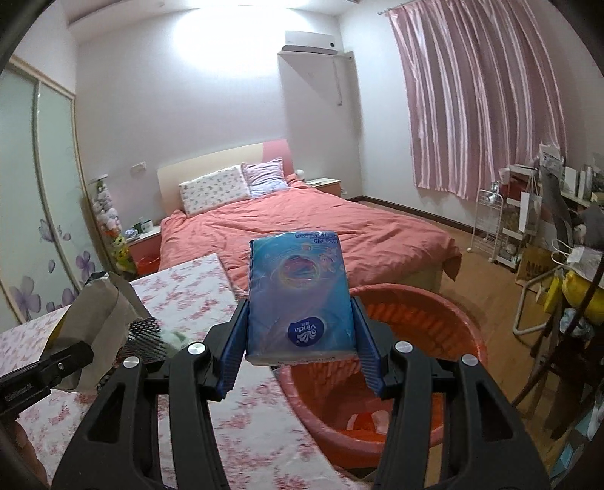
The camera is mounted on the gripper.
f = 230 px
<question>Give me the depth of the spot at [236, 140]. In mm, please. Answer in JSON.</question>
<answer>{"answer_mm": 2303}</answer>
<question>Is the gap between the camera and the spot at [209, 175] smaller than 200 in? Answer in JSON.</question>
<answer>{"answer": true}</answer>
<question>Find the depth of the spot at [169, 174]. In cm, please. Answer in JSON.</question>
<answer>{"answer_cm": 201.7}</answer>
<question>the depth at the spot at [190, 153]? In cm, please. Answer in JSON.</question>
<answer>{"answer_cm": 211.0}</answer>
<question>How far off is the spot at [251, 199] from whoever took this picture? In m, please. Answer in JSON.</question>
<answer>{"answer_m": 2.200}</answer>
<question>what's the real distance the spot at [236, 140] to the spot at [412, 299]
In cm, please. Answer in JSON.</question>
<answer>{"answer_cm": 249.0}</answer>
